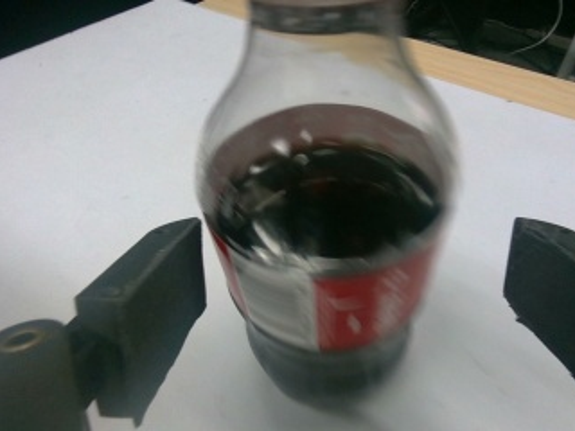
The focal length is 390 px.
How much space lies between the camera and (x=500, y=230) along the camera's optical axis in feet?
0.648

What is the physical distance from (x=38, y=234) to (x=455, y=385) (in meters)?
0.229

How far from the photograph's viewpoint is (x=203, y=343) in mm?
174

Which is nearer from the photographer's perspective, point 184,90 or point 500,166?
point 500,166

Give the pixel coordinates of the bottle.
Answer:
(329, 252)

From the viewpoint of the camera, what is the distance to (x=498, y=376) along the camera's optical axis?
14.9 cm

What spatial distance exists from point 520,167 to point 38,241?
28.4cm

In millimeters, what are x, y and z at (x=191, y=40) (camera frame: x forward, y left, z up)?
(399, 95, 176)

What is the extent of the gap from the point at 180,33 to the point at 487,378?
0.412 meters

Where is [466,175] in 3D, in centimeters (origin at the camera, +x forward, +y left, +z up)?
(22.9, -10.9, 2.5)

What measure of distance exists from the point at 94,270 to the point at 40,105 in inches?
7.82

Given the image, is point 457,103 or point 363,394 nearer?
point 363,394

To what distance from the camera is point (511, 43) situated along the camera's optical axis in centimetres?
145.1

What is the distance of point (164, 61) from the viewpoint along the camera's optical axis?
1.214ft

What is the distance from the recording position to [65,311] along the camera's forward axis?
193 mm

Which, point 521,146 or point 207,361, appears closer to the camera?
point 207,361

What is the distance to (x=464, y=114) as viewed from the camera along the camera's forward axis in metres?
0.272

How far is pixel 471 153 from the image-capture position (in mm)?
242
